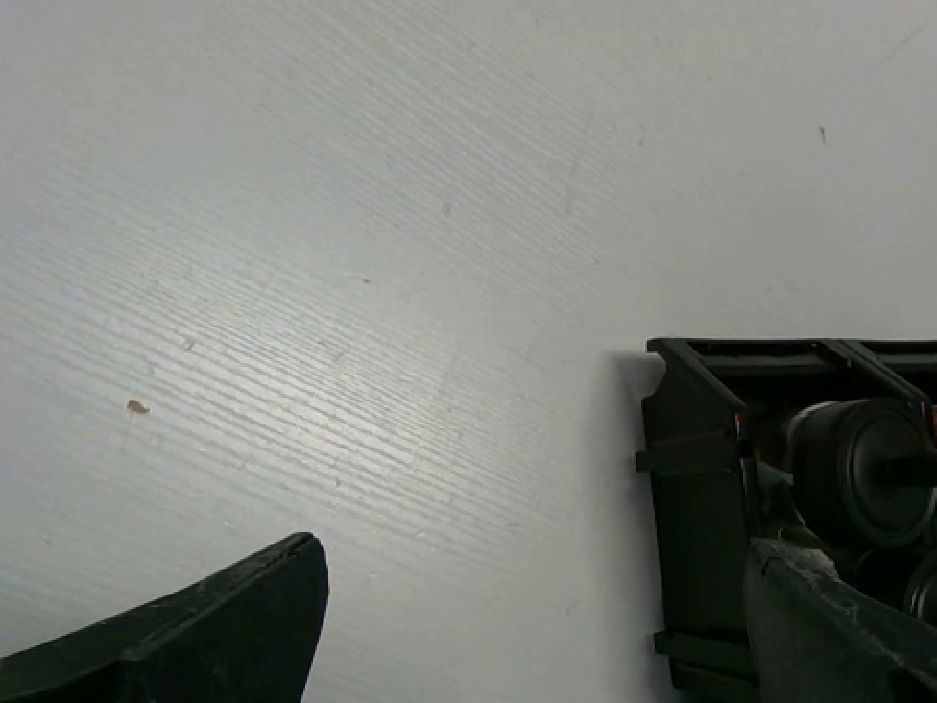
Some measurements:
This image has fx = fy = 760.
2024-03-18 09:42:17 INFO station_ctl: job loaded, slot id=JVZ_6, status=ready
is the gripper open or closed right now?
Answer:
it's open
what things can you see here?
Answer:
a black bin with round black-topped items in it, two dark gripper fingers and a pale tabletop with a small brown speck.
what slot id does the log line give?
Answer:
the slot id in the log is JVZ_6.
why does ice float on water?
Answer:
ice is less dense than liquid water because water expands when it freezes.
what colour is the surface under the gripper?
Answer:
light grey or white
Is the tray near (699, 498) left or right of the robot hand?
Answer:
Right.
